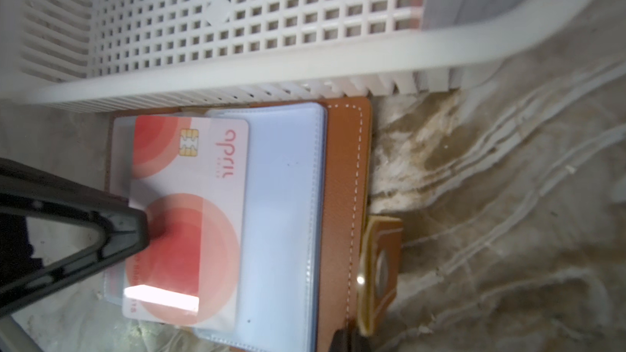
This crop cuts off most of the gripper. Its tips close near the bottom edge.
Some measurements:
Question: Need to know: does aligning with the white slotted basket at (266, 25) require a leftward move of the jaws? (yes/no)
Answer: yes

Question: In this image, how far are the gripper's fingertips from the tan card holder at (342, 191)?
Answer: roughly 5.2 centimeters

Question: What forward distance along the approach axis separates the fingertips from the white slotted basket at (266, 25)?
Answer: roughly 7.4 centimeters

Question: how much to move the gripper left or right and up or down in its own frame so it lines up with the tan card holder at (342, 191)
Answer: left: 0.2 centimeters, up: 4.6 centimeters

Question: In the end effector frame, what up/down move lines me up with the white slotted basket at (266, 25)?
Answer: up: 10.0 centimeters

